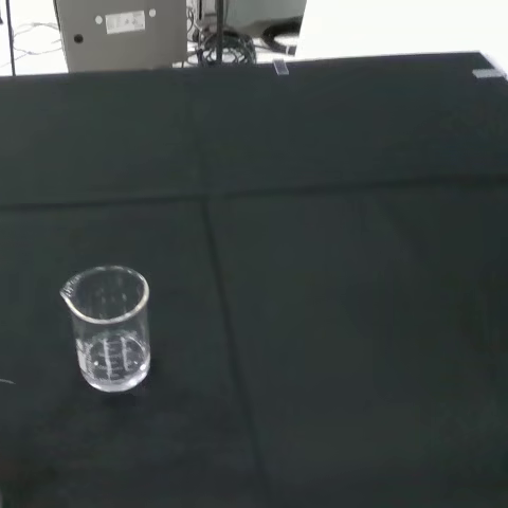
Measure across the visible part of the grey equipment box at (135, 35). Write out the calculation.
True size ≈ 41.8 cm
Endpoints: (62, 35), (185, 35)
Apparent size = 185 - 62 = 123 px
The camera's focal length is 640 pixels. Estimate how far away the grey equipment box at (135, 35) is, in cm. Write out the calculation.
Depth = focal length * true size / apparent size = 640 * 41.8 / 123 = 217.5 cm
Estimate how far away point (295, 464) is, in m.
0.524
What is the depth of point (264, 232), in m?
0.734
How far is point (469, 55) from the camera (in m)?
1.043
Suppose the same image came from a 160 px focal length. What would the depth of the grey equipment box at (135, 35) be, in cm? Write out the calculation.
Depth = focal length * true size / apparent size = 160 * 41.8 / 123 = 54.4 cm
